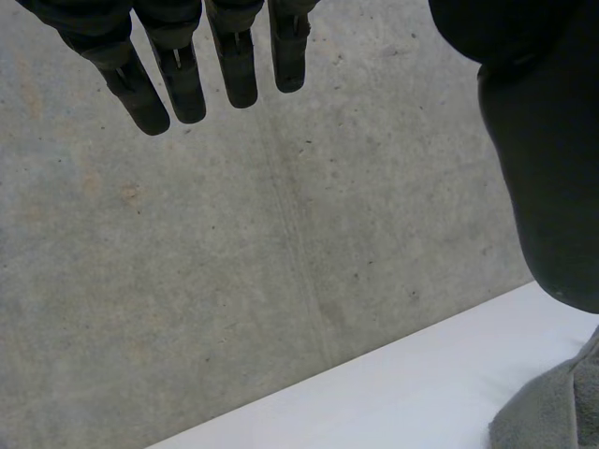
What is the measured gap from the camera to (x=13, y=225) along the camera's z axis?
21.76 inches

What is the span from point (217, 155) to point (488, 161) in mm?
593

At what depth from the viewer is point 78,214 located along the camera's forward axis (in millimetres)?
578

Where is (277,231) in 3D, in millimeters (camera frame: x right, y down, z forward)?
(-42, 7, 674)

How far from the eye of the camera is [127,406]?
59.5 cm

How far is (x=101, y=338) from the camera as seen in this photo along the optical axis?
58.6 cm

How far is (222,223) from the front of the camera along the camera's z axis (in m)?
0.645

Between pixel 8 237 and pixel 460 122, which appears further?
pixel 460 122

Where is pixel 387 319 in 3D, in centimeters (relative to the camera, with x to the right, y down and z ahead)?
(17.4, 18.5, 73.8)

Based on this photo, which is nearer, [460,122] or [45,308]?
[45,308]

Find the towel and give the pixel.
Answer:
(551, 412)

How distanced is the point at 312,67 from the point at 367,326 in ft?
1.686

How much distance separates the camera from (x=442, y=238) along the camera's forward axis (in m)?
0.780

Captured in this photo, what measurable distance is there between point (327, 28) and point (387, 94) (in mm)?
176

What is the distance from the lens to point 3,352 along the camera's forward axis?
1.794ft

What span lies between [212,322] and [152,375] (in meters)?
0.129

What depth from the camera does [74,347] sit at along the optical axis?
0.574m
